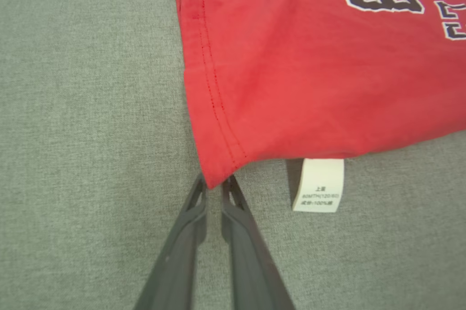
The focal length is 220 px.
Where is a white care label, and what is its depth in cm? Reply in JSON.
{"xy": [319, 185], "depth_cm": 11.0}
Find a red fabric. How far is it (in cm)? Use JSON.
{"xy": [330, 80], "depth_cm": 13.3}
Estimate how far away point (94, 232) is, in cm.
10.7
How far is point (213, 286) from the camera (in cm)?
10.5
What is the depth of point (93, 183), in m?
0.114
